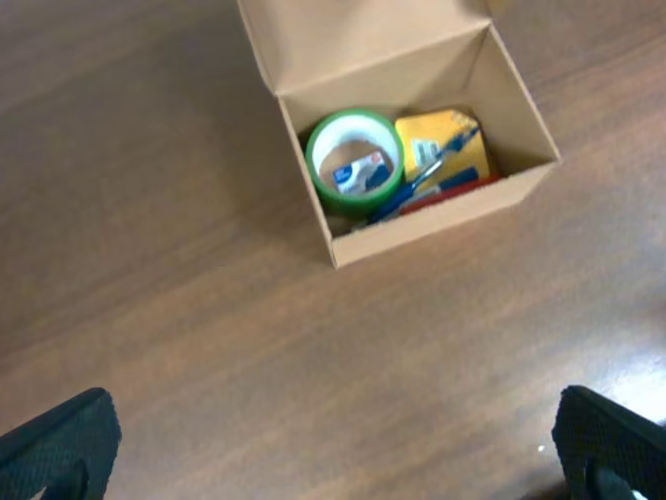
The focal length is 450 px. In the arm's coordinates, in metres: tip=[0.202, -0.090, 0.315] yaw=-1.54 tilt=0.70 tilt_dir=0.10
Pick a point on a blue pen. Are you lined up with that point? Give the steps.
Blue pen: at (457, 143)
Going straight down, the gripper lands at: (360, 375)
Offset right in the image ≈ 0.094 m
Offset up in the image ≈ 0.218 m
Image right, in the arm's axes = (cos(yaw), sin(yaw)) = (cos(-1.54), sin(-1.54)) = (0.031, -1.000)
Image up, in the arm's axes = (-sin(yaw), cos(yaw)) = (1.000, 0.031)
Move = offset right × image right + offset up × image up = 0.094 × (0.031, -1.000) + 0.218 × (1.000, 0.031) = (0.221, -0.087) m
New position = tip + move = (0.202, -0.090) + (0.221, -0.087) = (0.423, -0.177) m
Distance to move = √(0.221² + (-0.087)²) = 0.238 m
Lined up (within 0.02 m)? 0.238 ≥ 0.02, so no
